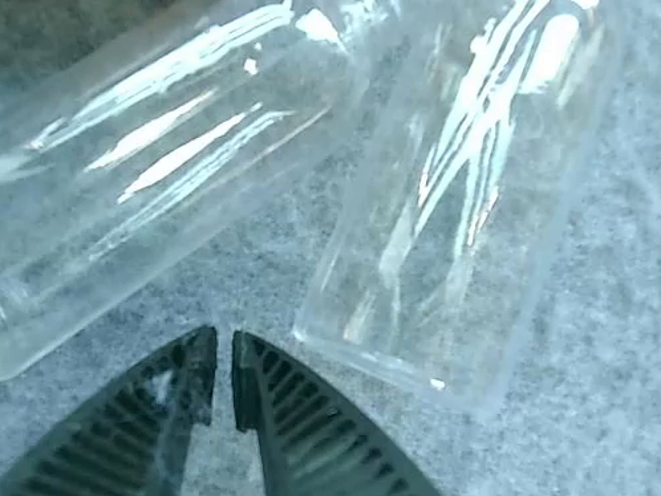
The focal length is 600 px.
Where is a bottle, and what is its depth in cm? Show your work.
Position in the image: (428, 280)
Endpoints: (389, 111), (574, 178)
Size in pixels = sqrt((574 - 389)**2 + (178 - 111)**2) = 197 px
Real size ~ 4.9 cm
Distance from the camera = focal length * real size / size in pixels = 600 * 4.9 / 197 = 14.9 cm
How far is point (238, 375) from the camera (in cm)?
11.4
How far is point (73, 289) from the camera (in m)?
0.131
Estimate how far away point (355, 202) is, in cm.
14.2
